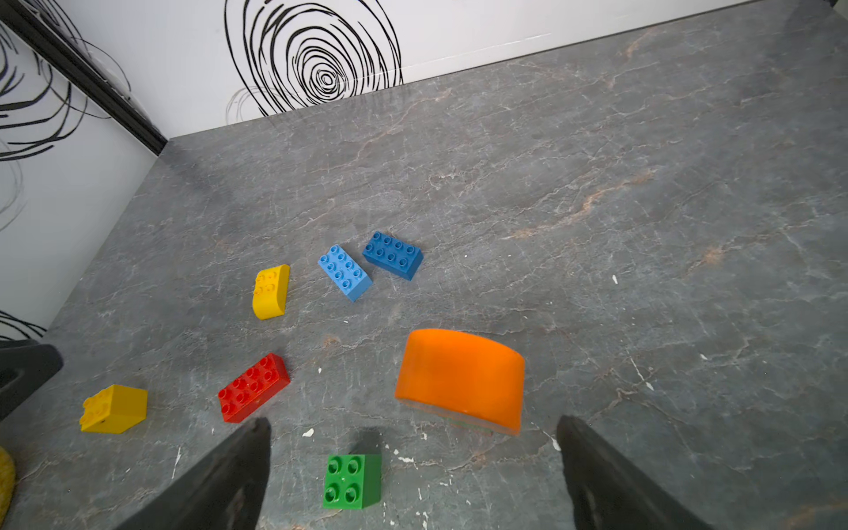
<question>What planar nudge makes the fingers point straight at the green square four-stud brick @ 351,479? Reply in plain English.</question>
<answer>The offset is 49 mm left and 146 mm down.</answer>
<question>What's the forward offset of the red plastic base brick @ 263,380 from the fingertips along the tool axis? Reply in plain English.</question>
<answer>Something like 156 mm.</answer>
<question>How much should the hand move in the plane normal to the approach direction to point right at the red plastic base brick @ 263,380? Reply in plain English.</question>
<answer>To center the red plastic base brick @ 263,380 on the tool axis, the gripper moves 156 mm left and 144 mm down.</answer>
